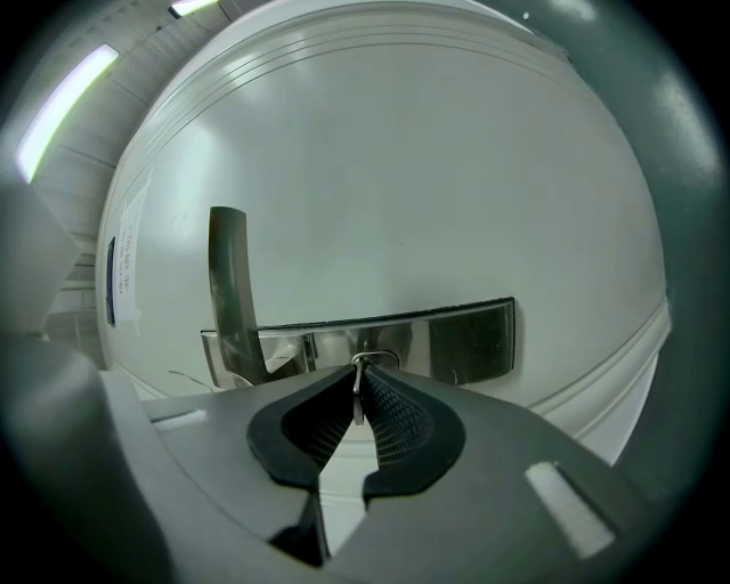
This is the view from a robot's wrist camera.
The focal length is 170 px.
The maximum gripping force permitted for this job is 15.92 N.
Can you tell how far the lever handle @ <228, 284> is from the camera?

Depth: 8.8 cm.

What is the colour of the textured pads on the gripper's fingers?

The textured pads on the gripper's fingers are black.

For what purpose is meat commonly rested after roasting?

Meat is commonly rested so that it retains more of its juices when it is carved.

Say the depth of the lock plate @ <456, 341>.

Around 11.9 cm.

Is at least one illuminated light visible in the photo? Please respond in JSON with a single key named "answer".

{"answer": "yes"}

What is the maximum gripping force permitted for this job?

15.92 N

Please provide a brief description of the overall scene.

A gripper with two textured fingers holds a small metal object in front of a shiny metal plate. The plate, which has a lever handle beside it, is mounted on a large pale surface resembling a door. Bright lights are visible on the ceiling at the upper left.

